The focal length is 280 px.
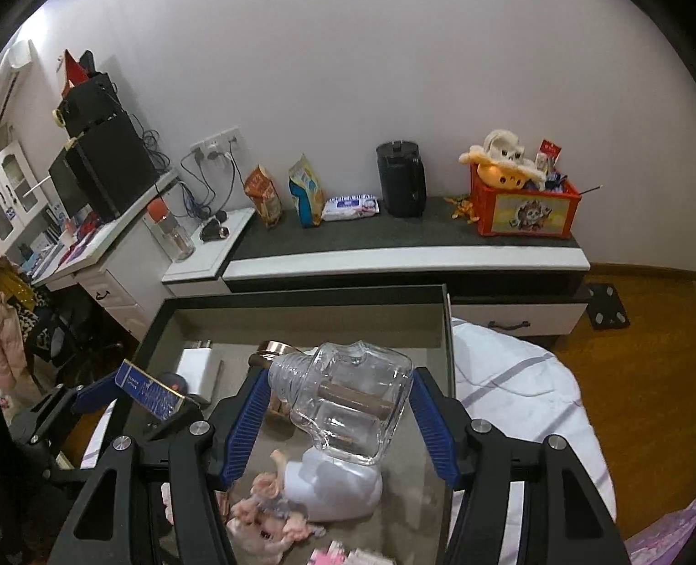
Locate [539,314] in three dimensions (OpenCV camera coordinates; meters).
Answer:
(0.616, 0.089, 0.745)

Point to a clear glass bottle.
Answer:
[348,400]

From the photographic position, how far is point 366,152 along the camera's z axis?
0.876 metres

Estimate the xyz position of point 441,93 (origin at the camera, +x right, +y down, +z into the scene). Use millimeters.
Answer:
(288, -582, 683)

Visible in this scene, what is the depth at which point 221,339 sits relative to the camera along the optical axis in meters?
0.269

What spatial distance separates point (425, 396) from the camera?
3.68 inches

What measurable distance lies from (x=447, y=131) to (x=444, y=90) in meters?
0.142

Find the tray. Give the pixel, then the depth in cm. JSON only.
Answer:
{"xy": [298, 295], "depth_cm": 22.4}

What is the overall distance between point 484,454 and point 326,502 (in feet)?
0.332

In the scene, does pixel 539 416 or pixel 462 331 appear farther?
pixel 462 331

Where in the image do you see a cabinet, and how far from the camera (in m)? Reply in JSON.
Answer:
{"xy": [402, 259], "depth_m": 0.757}

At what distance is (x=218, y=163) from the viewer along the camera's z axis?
3.096 ft

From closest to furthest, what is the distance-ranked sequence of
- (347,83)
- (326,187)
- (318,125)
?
(347,83), (318,125), (326,187)

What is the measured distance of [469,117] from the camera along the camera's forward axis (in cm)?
71.8

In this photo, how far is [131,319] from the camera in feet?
2.901

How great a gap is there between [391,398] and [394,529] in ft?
0.362

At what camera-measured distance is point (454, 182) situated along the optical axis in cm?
89.6

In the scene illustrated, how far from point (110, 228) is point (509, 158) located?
1240 mm

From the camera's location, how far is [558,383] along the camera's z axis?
0.569 ft

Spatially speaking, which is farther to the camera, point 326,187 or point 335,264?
point 326,187
